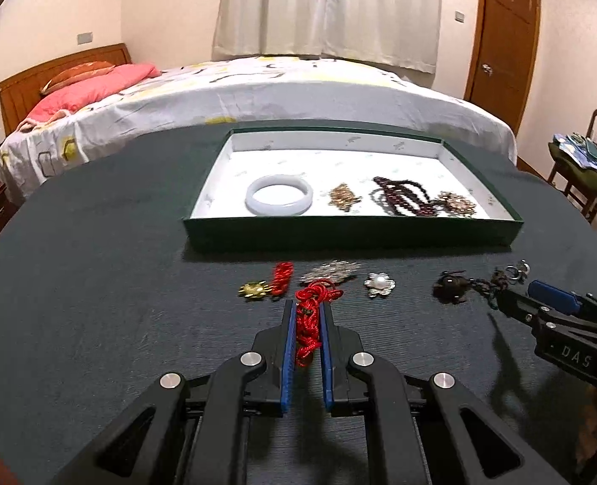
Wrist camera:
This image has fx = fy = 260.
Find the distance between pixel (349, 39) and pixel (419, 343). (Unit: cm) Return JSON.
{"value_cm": 197.2}

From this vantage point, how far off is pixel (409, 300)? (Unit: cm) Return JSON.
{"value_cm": 17.6}

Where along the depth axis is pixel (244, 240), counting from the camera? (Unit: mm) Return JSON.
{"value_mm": 199}

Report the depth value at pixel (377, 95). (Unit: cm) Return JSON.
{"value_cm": 52.5}

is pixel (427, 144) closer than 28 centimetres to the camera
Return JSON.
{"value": false}

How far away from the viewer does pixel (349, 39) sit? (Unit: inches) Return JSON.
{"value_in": 55.2}

